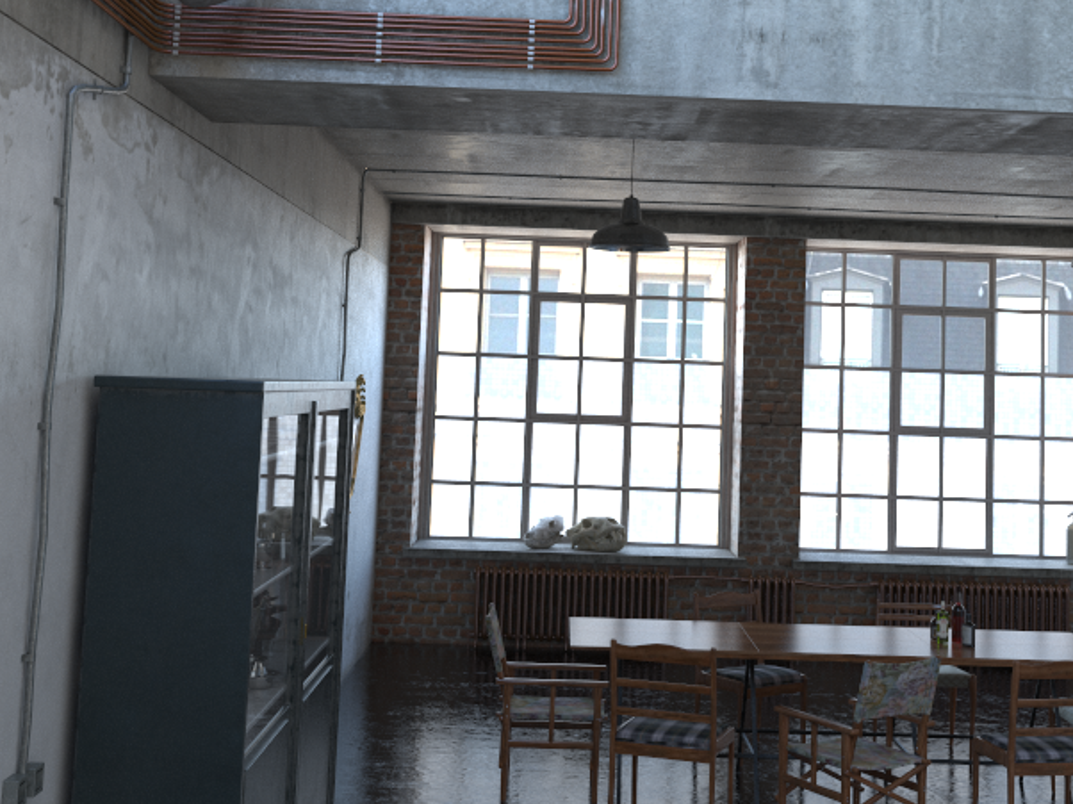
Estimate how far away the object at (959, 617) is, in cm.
926.4
